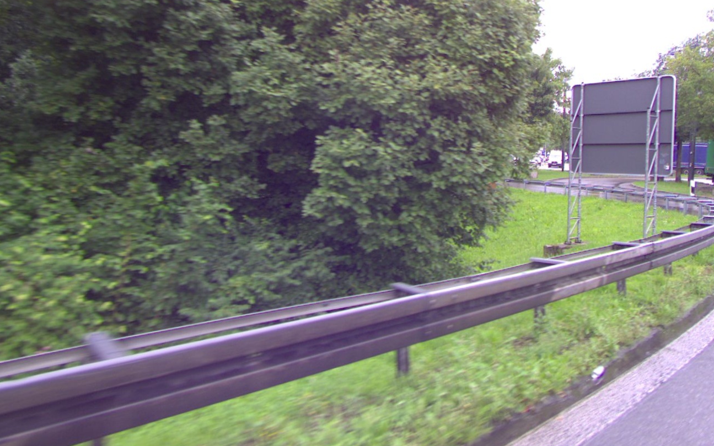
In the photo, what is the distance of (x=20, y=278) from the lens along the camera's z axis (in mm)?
5724

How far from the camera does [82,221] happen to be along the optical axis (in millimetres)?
6359

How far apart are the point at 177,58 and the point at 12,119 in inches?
99.5

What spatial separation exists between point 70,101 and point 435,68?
4.96 meters

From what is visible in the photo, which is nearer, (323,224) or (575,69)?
(323,224)

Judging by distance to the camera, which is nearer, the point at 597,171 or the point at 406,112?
the point at 406,112

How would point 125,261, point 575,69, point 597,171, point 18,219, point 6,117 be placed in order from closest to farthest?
point 125,261, point 18,219, point 6,117, point 597,171, point 575,69

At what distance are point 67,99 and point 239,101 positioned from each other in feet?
7.66

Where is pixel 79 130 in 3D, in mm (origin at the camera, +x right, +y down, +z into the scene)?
(-4461, -1428, 8657)

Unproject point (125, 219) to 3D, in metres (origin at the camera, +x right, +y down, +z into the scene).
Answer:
(-2.69, -0.04, 6.36)

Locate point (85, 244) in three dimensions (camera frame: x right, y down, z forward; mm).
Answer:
(-3325, 249, 6725)

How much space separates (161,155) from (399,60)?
11.4 ft

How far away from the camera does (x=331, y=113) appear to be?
23.2 ft

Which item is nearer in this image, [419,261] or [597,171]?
[419,261]

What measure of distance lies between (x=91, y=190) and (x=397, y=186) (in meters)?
4.08

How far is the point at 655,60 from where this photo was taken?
42.2 m

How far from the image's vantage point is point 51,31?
6846 millimetres

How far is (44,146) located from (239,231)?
2.99 meters

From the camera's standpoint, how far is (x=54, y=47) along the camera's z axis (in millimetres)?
7207

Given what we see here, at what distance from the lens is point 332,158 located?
6.65m

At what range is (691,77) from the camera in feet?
110

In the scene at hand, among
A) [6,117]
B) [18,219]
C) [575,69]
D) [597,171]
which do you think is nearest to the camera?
[18,219]

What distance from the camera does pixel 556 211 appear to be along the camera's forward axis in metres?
25.5
